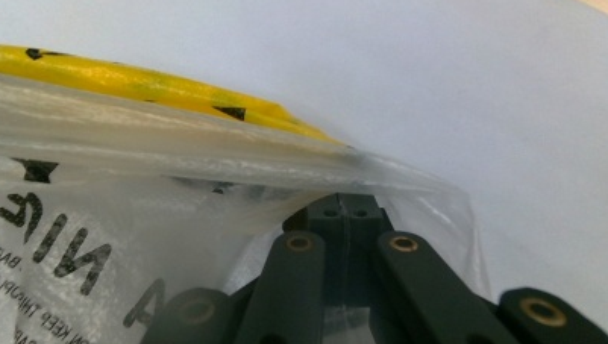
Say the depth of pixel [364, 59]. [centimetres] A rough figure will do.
14 cm
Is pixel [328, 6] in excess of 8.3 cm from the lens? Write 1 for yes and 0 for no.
1
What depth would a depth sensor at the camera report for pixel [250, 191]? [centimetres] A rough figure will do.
11 cm
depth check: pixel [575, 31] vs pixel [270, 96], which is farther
Pixel [575, 31]
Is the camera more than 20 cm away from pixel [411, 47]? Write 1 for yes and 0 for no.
0
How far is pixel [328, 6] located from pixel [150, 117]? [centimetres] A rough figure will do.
9 cm
